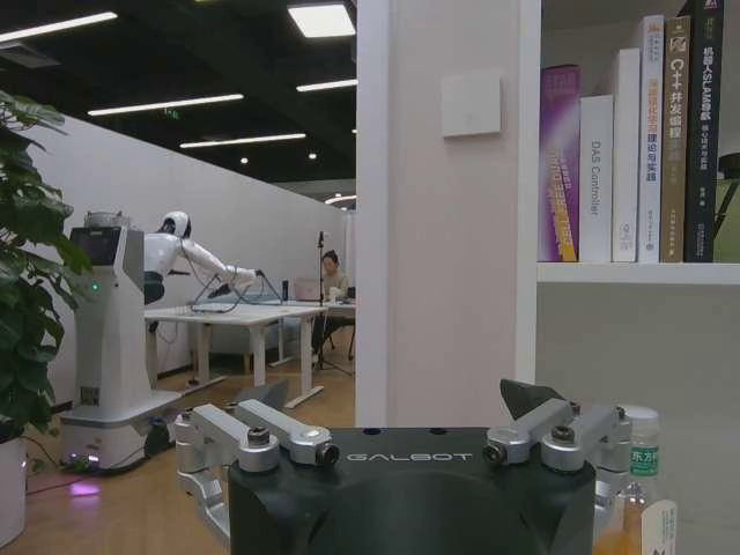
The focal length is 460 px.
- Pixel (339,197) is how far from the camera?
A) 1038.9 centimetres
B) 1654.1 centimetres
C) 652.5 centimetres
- C)
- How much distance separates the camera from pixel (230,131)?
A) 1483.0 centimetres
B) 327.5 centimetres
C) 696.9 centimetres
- C)
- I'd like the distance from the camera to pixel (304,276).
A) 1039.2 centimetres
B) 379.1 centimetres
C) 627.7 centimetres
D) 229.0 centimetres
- C)
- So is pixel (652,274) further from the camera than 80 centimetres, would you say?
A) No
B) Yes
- A)
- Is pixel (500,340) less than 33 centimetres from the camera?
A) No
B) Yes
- A)
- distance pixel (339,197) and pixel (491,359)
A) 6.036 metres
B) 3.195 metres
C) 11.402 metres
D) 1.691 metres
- A)
